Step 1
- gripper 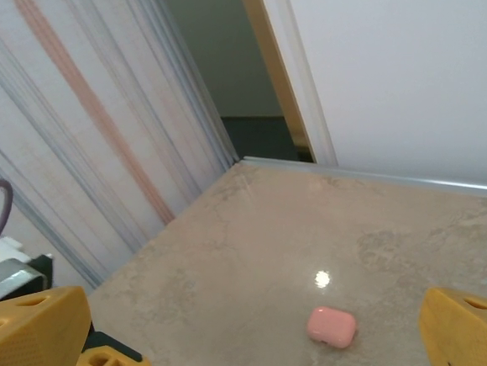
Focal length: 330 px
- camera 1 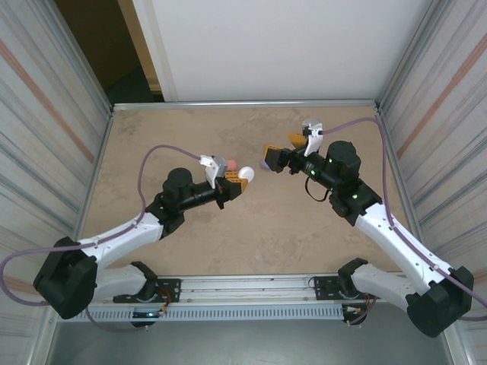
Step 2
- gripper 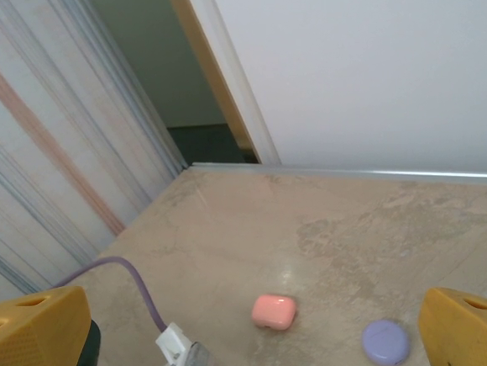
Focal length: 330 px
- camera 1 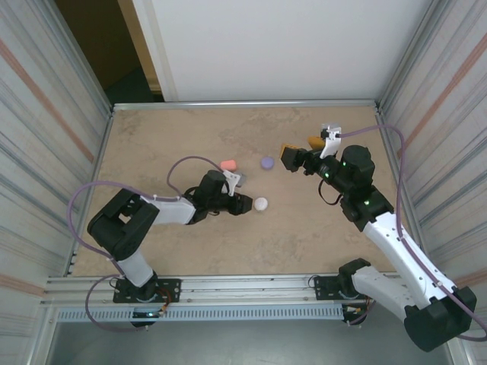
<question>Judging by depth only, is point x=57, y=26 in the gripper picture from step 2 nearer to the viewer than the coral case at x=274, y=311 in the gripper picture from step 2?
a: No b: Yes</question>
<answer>a</answer>
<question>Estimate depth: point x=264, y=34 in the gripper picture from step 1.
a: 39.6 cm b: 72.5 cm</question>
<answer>b</answer>
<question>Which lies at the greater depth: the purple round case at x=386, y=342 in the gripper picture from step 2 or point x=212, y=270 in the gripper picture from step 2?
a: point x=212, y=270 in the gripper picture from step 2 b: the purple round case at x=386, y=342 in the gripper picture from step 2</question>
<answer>a</answer>
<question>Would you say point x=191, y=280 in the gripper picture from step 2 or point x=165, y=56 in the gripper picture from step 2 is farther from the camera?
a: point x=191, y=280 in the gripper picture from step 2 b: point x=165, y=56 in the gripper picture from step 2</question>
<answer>b</answer>
